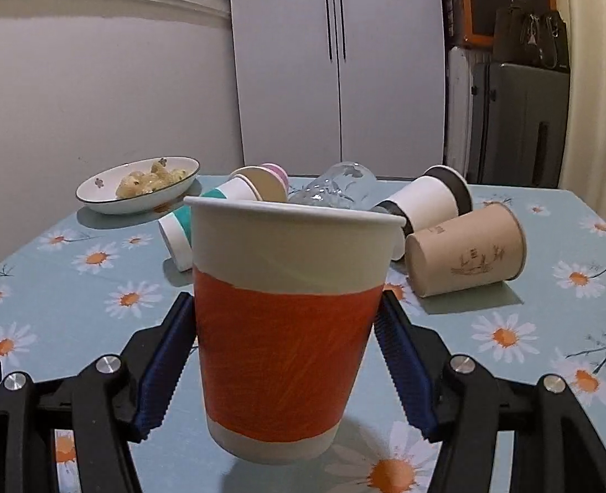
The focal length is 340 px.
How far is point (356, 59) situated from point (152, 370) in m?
1.561

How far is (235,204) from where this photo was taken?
0.085m

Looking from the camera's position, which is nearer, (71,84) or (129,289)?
(129,289)

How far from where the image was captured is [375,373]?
202mm

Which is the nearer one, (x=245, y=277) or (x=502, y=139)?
(x=245, y=277)

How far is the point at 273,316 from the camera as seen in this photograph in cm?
9.0

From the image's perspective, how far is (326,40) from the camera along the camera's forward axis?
1.327m

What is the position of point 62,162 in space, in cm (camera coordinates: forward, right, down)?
(65.3, -58.1, -19.2)

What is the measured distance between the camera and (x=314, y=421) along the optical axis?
106 mm

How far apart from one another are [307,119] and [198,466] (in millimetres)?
1564

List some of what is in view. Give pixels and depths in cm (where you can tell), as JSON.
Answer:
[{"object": "clear glass", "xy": [337, 185]}, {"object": "orange-and-white paper cup", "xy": [288, 322], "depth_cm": 9.1}, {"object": "snack bowl", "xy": [138, 185], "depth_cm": 45.1}]

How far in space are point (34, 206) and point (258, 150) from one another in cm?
121.2

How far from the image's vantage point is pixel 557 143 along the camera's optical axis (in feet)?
2.885

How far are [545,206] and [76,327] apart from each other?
1.862 feet

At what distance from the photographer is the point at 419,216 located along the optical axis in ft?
0.935

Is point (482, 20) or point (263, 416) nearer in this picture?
point (263, 416)

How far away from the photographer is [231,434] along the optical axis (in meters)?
0.106

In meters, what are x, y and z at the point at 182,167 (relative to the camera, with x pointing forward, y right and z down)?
(0.523, -0.197, -0.128)
